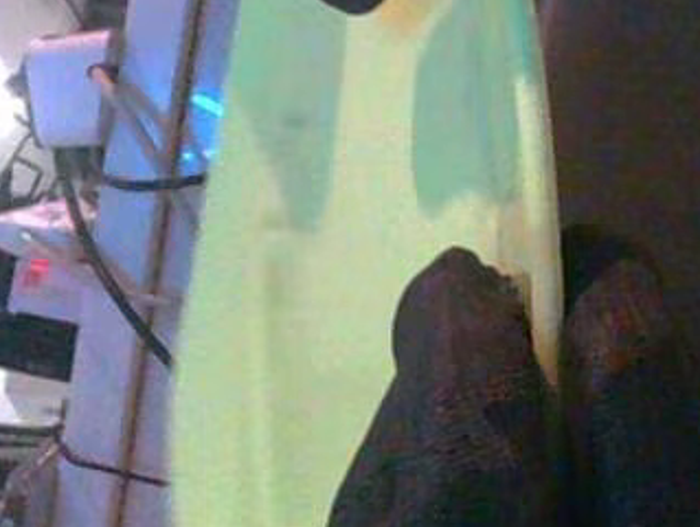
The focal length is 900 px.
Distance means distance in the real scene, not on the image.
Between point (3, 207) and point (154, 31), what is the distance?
160mm

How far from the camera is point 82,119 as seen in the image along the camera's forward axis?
53.2cm

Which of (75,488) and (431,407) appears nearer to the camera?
(431,407)

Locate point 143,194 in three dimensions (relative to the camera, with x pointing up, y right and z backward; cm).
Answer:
(4.2, -12.4, -55.5)

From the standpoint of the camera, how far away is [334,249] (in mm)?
199

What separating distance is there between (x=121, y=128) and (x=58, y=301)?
5.56 inches

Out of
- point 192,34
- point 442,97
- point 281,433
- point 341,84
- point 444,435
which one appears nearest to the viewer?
point 444,435

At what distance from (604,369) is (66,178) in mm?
538

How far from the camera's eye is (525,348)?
0.251 ft

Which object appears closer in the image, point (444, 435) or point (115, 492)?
point (444, 435)

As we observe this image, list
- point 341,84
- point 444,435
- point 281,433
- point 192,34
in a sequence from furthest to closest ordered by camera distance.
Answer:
point 192,34 → point 281,433 → point 341,84 → point 444,435

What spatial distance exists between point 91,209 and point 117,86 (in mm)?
82

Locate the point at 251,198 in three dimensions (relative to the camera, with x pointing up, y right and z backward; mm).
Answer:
(17, -26, -241)

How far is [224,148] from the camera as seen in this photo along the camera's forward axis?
0.820ft

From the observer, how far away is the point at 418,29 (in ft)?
0.496

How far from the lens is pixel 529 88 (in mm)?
89

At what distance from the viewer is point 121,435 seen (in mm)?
576

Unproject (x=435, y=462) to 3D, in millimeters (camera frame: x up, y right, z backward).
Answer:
(-14, 6, -65)

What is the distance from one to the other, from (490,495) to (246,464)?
181mm

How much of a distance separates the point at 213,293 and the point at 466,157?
0.421ft

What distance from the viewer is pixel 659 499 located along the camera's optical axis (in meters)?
0.060

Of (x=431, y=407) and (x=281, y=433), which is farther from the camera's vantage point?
(x=281, y=433)

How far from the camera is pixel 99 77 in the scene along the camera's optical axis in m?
0.522
